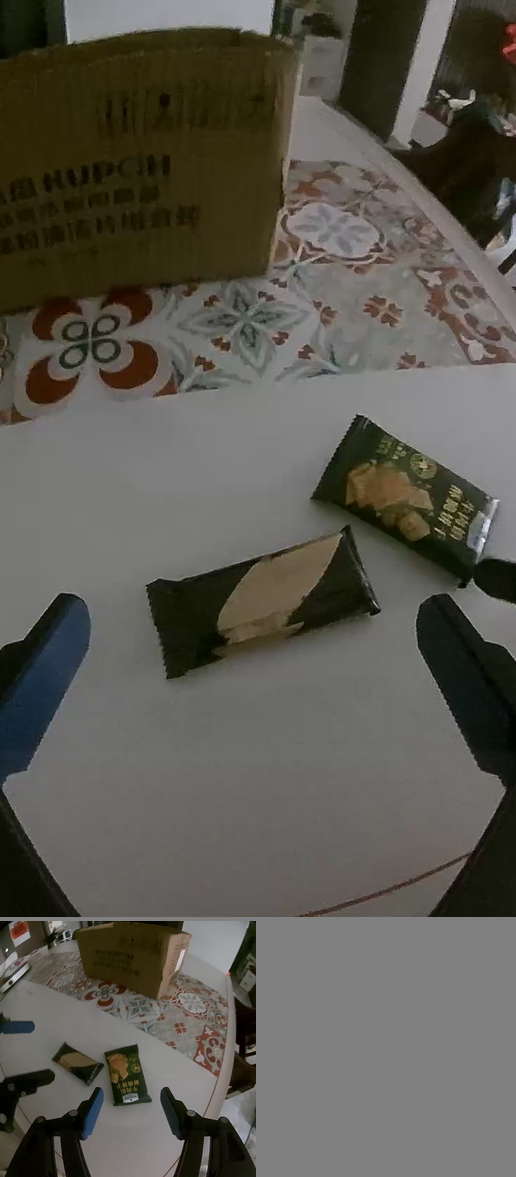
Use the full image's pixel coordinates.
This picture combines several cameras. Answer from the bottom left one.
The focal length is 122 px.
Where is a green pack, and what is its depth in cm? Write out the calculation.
Location: (127, 1074)
Edge pixels: (110, 1079), (142, 1073)
Size in the image = √((142 − 110)² + (1079 − 1073)²) = 33 px
Actual size ≈ 4.6 cm
Depth = focal length × actual size ÷ size in the image = 122 × 4.6 ÷ 33 = 17.0 cm
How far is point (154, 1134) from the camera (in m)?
0.14
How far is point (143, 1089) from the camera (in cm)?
15.8
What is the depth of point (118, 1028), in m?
0.21
